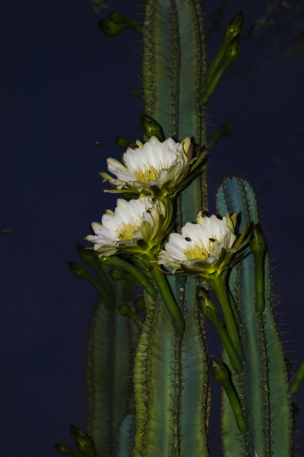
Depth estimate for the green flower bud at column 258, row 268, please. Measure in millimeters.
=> 1131 millimeters
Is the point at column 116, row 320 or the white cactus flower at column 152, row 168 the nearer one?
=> the white cactus flower at column 152, row 168
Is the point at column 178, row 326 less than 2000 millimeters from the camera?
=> yes
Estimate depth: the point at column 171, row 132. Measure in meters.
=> 1.226 meters
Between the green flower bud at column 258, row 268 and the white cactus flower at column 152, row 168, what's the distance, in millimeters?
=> 211 millimeters
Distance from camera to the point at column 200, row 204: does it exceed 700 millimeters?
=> yes
